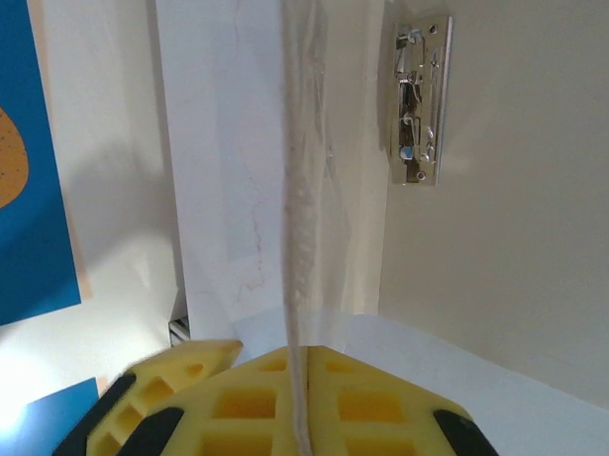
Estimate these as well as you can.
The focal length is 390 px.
depth from camera for the metal clip at [418, 103]
I need it in inches. 9.7
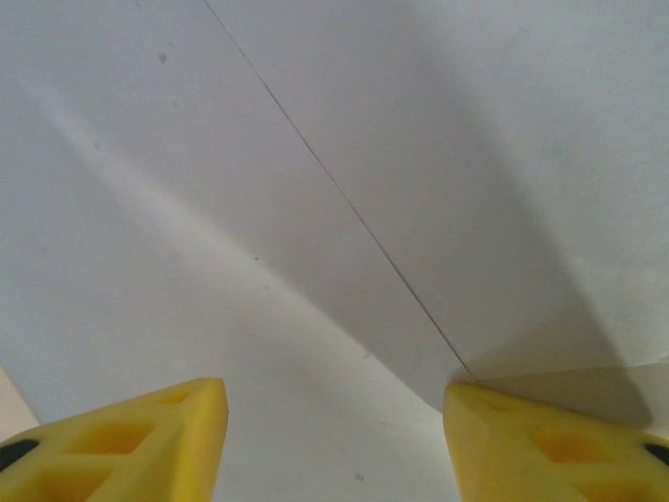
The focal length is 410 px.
depth from camera for the point at [377, 78]
I need it in inches. 2.7
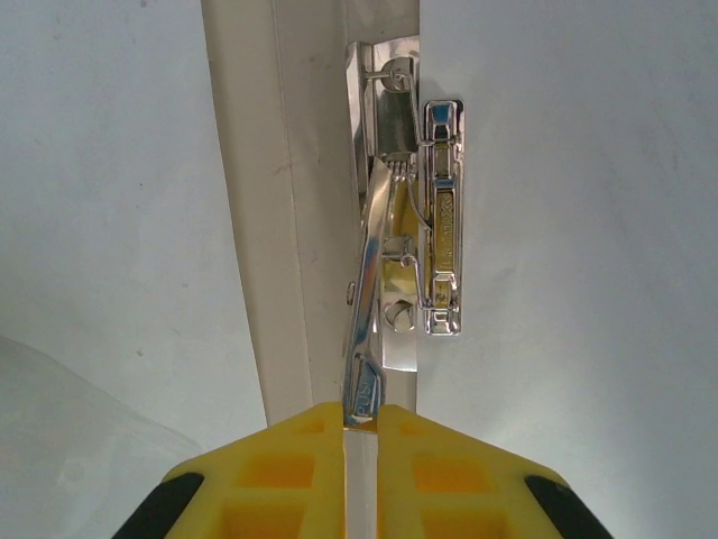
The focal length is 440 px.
depth from camera for the metal clip at [432, 225]
I need it in inches. 4.9
